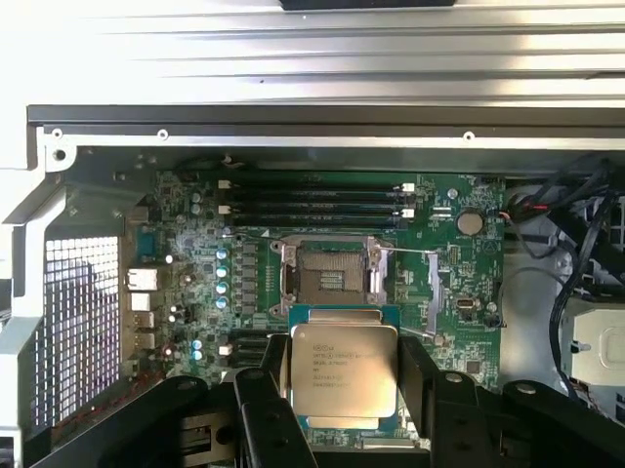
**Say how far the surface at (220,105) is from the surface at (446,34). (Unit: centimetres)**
10.3

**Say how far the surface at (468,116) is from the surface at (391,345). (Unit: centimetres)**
10.5

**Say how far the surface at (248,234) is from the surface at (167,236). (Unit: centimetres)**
7.1

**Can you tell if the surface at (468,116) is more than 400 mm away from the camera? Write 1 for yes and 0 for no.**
0

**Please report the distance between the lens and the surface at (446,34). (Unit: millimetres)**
163

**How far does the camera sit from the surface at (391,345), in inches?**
5.5

